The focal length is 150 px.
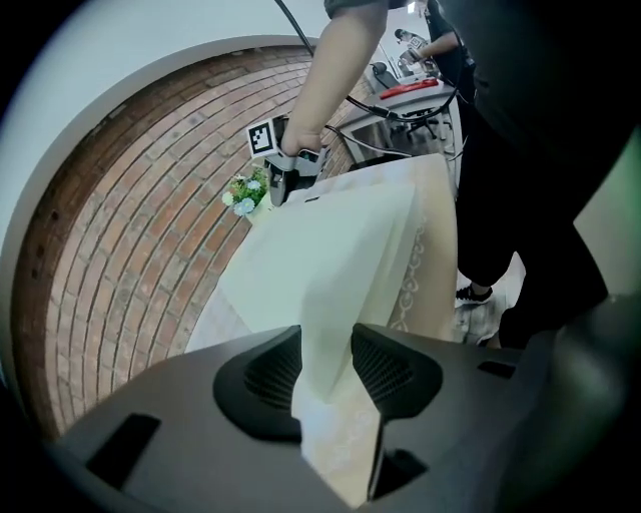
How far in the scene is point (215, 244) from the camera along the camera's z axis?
464 millimetres

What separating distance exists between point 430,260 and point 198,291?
623mm

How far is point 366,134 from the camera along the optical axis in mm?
1230

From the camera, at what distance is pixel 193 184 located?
1.265ft

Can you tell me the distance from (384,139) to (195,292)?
2.323 meters

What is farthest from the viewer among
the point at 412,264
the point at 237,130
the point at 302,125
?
the point at 237,130

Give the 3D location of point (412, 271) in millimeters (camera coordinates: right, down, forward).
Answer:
(108, 21, 166)

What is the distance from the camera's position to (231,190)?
34.5 cm

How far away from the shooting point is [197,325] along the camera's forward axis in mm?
408

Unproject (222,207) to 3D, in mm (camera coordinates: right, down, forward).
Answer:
(-355, -165, 471)

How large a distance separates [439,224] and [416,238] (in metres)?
0.039

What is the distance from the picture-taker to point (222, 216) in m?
0.474

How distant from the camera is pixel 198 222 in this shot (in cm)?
41.6

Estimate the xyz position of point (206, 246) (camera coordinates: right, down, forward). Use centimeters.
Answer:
(-39.3, -2.4, 44.2)

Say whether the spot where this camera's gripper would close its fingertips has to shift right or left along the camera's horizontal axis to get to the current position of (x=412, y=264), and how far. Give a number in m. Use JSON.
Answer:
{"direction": "right", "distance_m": 0.103}

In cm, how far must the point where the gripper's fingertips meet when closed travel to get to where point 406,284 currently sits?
10.6

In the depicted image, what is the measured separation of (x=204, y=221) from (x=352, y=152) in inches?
43.31

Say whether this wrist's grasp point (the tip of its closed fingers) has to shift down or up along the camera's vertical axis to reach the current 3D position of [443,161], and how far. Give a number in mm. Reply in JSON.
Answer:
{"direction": "up", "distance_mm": 226}

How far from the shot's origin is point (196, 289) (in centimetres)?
41.9

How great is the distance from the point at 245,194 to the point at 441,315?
0.462 m

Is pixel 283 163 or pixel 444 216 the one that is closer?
pixel 444 216

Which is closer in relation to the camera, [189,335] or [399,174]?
[399,174]

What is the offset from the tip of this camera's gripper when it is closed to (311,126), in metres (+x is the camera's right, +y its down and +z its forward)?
(-0.026, -0.276, 0.108)

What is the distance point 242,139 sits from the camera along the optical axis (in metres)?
0.482

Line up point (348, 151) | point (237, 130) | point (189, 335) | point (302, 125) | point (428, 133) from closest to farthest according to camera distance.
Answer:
point (302, 125), point (189, 335), point (237, 130), point (348, 151), point (428, 133)

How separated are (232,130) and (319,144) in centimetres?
48.5

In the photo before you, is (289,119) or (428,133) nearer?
(289,119)
